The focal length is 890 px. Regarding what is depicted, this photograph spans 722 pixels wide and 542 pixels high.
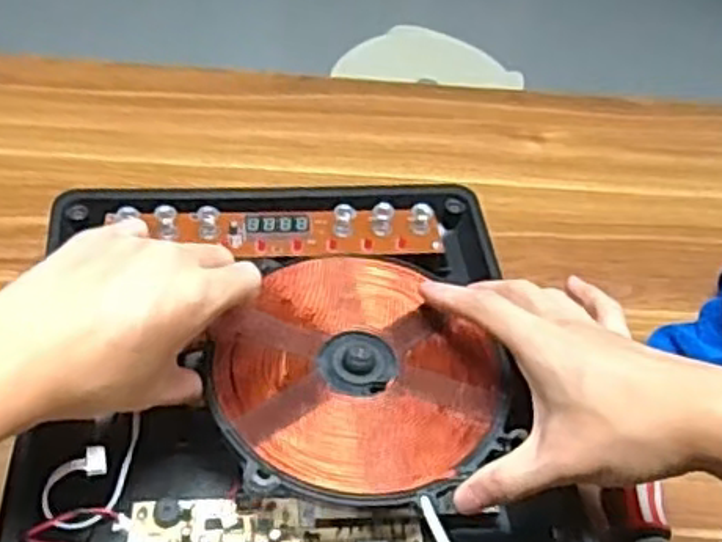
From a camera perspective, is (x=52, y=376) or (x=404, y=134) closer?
(x=52, y=376)

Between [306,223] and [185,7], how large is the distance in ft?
7.12

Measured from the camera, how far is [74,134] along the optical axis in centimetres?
67.9

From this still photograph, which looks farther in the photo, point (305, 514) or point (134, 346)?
point (305, 514)

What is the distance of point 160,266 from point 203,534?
140mm

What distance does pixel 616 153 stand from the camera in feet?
2.45

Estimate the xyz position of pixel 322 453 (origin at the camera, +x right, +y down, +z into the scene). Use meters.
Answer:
(-0.019, 0.089, 0.435)

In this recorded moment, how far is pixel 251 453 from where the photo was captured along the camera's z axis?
0.43 metres

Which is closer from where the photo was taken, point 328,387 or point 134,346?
point 134,346

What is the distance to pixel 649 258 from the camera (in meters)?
0.66

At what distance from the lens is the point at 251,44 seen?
263.6 centimetres

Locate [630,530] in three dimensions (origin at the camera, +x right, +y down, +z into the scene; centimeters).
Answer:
(14.4, 13.8, 48.1)

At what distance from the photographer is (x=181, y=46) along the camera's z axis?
2.57 m

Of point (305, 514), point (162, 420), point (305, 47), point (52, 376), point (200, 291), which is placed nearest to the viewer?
point (52, 376)

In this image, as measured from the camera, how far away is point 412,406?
0.46 m

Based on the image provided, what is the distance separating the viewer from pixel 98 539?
0.45 meters

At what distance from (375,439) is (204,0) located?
2.33m

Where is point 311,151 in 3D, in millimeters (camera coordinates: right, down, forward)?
(-39, -94, 703)

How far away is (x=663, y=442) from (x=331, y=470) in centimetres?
15.2

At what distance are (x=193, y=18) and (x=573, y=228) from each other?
211.4 centimetres

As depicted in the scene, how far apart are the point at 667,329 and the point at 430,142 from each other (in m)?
0.24

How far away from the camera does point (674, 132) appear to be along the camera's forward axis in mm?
778

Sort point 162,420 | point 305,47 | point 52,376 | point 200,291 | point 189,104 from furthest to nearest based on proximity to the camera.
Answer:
point 305,47 → point 189,104 → point 162,420 → point 200,291 → point 52,376
